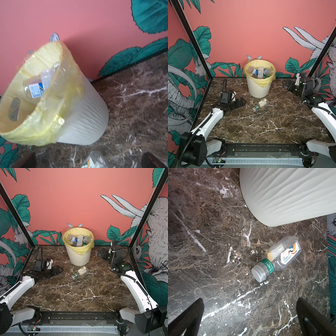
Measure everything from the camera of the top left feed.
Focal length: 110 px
Q1. Quick one: fingertip distance to the bin at x=85, y=120? Roughly is fine.
A1. 22 cm

